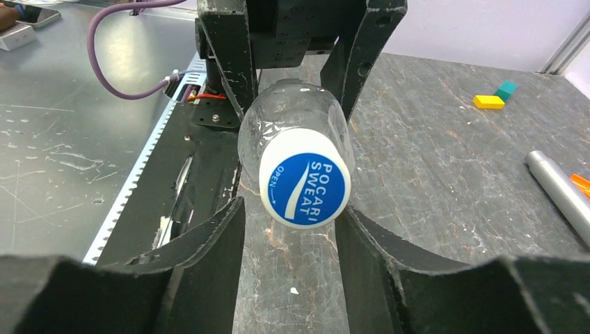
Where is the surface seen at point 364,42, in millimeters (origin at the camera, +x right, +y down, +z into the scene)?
(38, -67, 158)

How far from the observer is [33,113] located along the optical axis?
1.361 feet

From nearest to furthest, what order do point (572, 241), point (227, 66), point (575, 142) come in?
1. point (227, 66)
2. point (572, 241)
3. point (575, 142)

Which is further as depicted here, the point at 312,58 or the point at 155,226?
the point at 312,58

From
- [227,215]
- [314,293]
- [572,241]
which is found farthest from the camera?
[572,241]

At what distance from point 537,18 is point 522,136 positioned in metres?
0.367

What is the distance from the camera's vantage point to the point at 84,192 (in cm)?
34.0

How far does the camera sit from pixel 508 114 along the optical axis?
1.845 feet

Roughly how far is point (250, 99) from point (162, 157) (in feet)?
0.834

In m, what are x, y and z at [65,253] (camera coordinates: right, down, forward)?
(-0.223, 0.084, 0.292)

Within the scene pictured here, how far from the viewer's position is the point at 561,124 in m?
0.559

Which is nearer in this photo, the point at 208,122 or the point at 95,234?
the point at 95,234

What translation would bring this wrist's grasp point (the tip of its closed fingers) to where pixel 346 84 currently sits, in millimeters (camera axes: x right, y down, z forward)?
(34, -67, 31)

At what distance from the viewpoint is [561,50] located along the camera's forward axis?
0.727 m

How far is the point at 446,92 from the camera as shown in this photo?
1.929 ft

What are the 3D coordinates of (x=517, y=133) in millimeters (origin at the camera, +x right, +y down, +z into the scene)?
(395, -61, 524)

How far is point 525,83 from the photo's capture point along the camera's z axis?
0.656 metres

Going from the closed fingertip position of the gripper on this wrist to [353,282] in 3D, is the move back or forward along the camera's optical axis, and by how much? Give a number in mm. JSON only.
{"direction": "back", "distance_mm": 46}

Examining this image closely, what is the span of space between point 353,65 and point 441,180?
0.317m

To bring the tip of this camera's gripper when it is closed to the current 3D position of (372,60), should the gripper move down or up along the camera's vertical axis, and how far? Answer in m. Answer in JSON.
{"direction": "up", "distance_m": 0.078}

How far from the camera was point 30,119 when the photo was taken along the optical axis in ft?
1.333

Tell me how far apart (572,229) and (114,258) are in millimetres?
550

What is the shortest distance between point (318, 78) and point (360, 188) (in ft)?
0.863

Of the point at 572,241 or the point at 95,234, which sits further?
the point at 572,241

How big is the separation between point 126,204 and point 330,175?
1.034 feet

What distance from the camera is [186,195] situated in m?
0.355

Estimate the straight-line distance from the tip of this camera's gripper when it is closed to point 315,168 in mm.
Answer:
61
